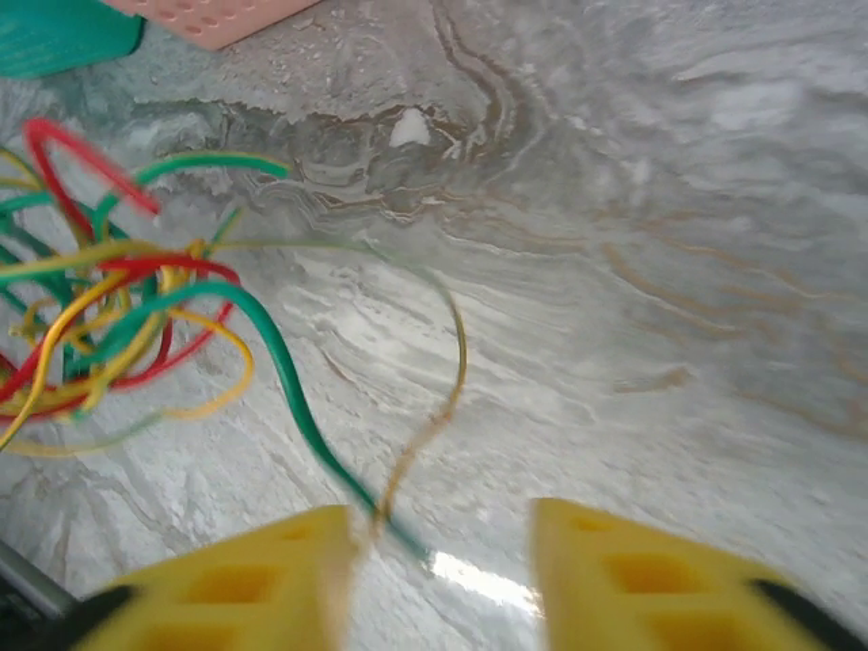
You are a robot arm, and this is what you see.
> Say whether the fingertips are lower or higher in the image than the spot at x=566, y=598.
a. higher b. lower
a. higher
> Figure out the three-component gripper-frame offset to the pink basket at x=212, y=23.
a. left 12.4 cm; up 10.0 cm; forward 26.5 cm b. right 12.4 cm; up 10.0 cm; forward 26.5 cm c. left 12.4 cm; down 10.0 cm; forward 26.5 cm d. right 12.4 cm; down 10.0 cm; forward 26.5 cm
a. left 12.4 cm; up 10.0 cm; forward 26.5 cm
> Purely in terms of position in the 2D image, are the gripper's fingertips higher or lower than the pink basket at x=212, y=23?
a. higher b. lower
b. lower
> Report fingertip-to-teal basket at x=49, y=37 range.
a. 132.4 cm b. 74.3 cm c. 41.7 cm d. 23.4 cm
c. 41.7 cm
